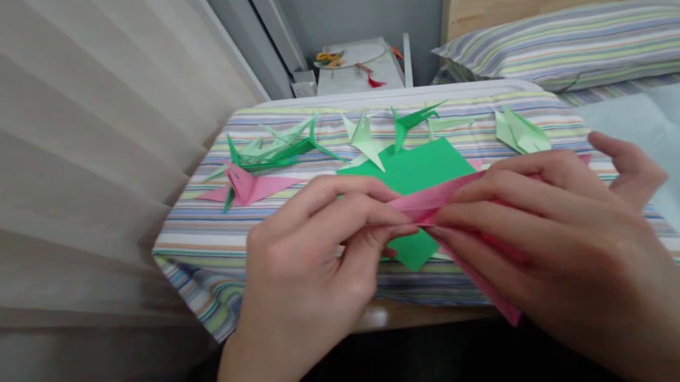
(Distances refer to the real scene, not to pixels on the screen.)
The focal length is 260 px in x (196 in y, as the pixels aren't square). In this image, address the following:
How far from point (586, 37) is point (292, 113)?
2.348ft

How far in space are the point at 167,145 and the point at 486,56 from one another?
73.0 cm

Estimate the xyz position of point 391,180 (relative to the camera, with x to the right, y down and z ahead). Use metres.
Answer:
(0.059, -0.016, 0.293)

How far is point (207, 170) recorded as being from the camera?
37.0 centimetres

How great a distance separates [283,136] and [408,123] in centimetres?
16.4

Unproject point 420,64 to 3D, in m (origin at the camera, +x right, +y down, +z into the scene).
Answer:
(0.341, -0.719, 1.028)

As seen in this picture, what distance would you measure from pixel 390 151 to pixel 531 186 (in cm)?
21.7

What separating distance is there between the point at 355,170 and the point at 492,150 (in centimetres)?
16.5

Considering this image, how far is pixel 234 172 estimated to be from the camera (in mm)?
311

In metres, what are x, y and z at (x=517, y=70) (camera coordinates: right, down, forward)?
(0.389, -0.352, 0.511)

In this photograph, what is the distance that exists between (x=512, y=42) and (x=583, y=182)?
696 millimetres

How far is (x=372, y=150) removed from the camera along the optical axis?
12.64 inches

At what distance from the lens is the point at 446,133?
330mm

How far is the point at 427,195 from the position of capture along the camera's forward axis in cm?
15.1

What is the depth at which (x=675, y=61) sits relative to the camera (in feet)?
1.65

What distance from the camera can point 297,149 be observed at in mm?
338

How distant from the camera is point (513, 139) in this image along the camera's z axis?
28.0 centimetres

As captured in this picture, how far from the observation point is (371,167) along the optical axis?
31.0 cm
